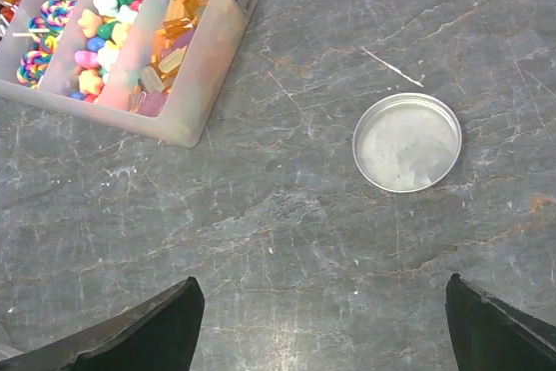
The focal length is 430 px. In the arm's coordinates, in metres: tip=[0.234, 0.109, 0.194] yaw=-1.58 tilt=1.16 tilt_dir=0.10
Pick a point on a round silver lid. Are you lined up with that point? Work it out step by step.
Round silver lid: at (406, 143)
Going straight down, the gripper lands at: (387, 323)
Gap right in the picture: about 0.022 m
Gap up in the picture: about 0.142 m
Picture right, in the arm's axes = (cos(yaw), sin(yaw)) = (cos(-1.58), sin(-1.58)) = (-0.009, -1.000)
Picture up, in the arm's axes = (-sin(yaw), cos(yaw)) = (1.000, -0.009)
Move = gap right * picture right + gap up * picture up = 0.022 * (-0.009, -1.000) + 0.142 * (1.000, -0.009) = (0.142, -0.023) m
Target = tip + move = (0.234, 0.109) + (0.142, -0.023) = (0.376, 0.086) m
Length of the move = sqrt(0.142^2 + (-0.023)^2) = 0.144 m
Lined up (within 0.02 m)? 0.144 >= 0.02, so no
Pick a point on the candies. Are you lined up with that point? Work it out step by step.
Candies: at (97, 39)
Going straight down, the gripper lands at: (387, 323)
Gap right in the picture: about -0.262 m
Gap up in the picture: about 0.269 m
Picture right, in the arm's axes = (cos(yaw), sin(yaw)) = (cos(-1.58), sin(-1.58)) = (-0.009, -1.000)
Picture up, in the arm's axes = (-sin(yaw), cos(yaw)) = (1.000, -0.009)
Move = gap right * picture right + gap up * picture up = -0.262 * (-0.009, -1.000) + 0.269 * (1.000, -0.009) = (0.271, 0.260) m
Target = tip + move = (0.234, 0.109) + (0.271, 0.260) = (0.505, 0.369) m
Length of the move = sqrt(0.271^2 + 0.260^2) = 0.376 m
Lined up (within 0.02 m)? 0.376 >= 0.02, so no
